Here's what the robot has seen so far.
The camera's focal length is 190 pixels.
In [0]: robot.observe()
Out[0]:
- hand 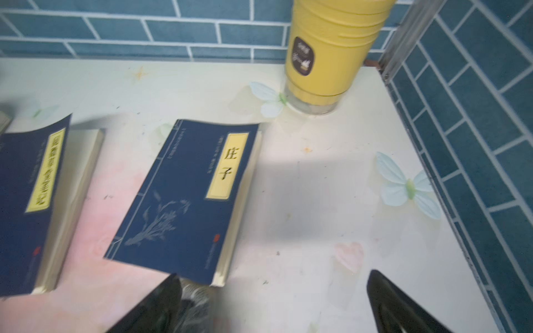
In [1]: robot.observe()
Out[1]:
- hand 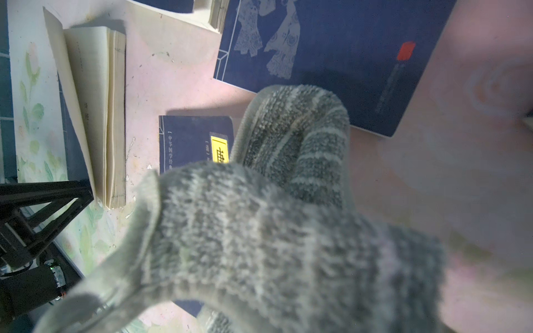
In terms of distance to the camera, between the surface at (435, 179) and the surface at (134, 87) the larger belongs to the surface at (134, 87).
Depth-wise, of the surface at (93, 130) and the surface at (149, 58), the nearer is the surface at (149, 58).
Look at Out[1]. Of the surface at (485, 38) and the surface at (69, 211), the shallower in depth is the surface at (485, 38).
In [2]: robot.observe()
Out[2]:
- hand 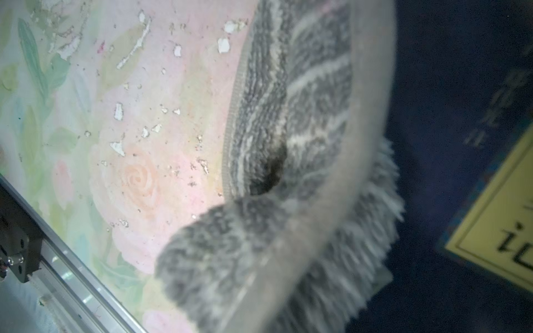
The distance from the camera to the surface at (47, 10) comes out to 0.132 meters.
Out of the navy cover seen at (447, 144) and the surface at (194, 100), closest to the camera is the navy cover seen at (447, 144).
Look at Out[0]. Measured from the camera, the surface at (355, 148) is 0.301 meters away.
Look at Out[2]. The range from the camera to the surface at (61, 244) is 0.175 meters.
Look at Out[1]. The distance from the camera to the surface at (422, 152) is 0.105 meters.
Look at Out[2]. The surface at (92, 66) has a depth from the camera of 0.126 meters.
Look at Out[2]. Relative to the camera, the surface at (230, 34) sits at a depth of 0.091 meters.
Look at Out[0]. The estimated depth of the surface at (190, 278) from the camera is 0.181 meters.
